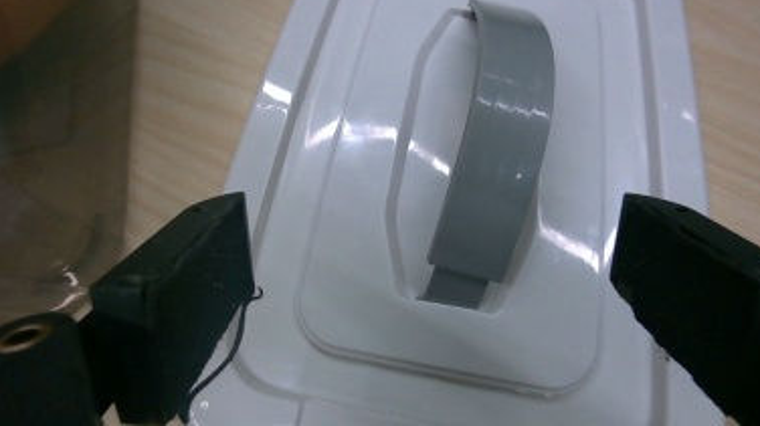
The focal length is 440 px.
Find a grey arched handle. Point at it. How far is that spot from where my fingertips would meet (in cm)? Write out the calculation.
Where the fingertips would meet: pixel (428, 209), depth ≈ 11.2 cm
Grey arched handle: pixel (496, 158), depth ≈ 12.7 cm
Ahead = object depth - fingertip depth = 12.7 - 11.2 = 1.5 cm
Right of the fingertips ≈ 2.1 cm
Down from the fingertips ≈ -1.4 cm
Total distance = √(ahead² + right² + down²) = √(1.5² + 2.1² + (-1.4)²) = 2.9 cm
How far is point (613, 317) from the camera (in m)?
0.15
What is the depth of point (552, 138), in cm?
17.7
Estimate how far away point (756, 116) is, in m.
0.18
